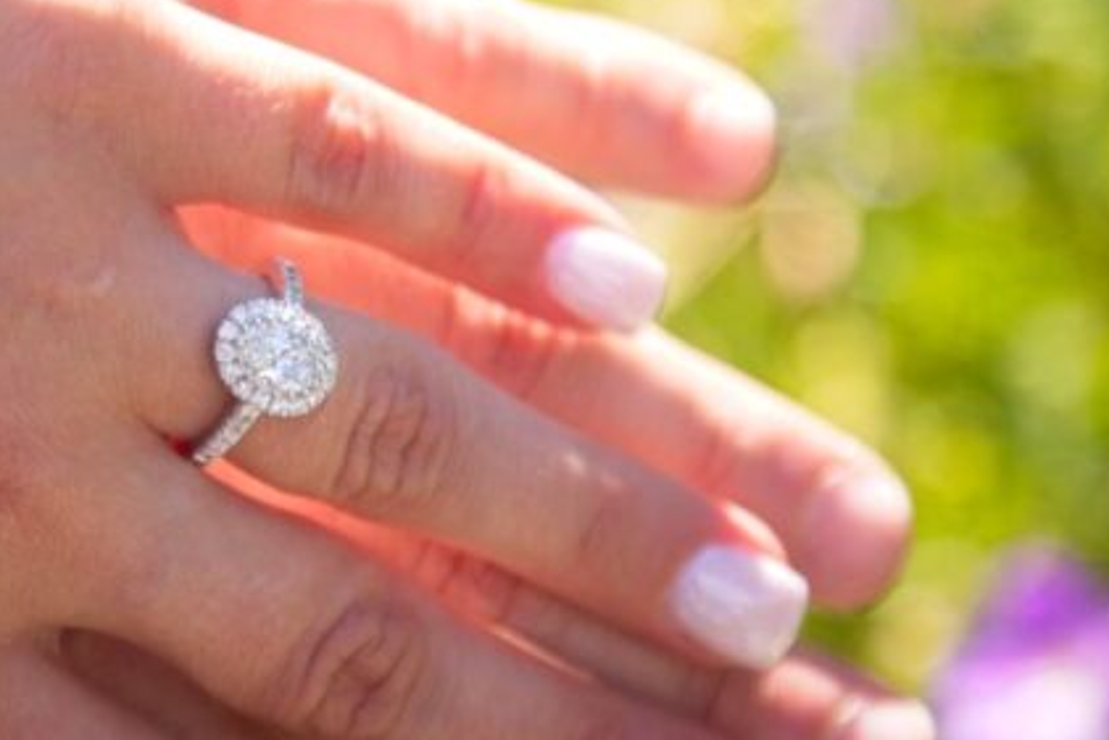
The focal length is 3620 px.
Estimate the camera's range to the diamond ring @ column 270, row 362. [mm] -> 316 millimeters.
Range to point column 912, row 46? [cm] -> 45.3 centimeters.
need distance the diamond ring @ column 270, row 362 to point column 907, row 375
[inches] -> 5.8 inches.
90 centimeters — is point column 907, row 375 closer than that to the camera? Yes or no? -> Yes.
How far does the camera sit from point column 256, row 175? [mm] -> 322 millimeters.
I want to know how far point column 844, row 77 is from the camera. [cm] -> 45.0 centimeters.
